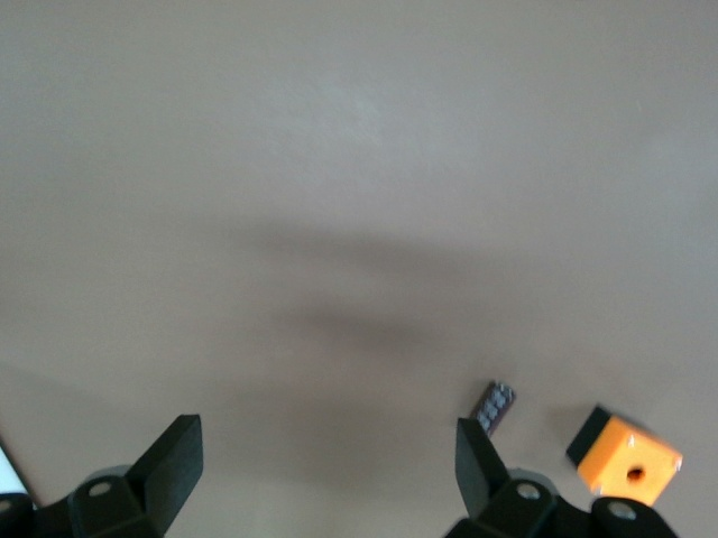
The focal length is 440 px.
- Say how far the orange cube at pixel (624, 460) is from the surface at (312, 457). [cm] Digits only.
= 35.3
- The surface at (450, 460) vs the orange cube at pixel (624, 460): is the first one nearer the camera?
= nope
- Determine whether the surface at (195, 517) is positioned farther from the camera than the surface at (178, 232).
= yep
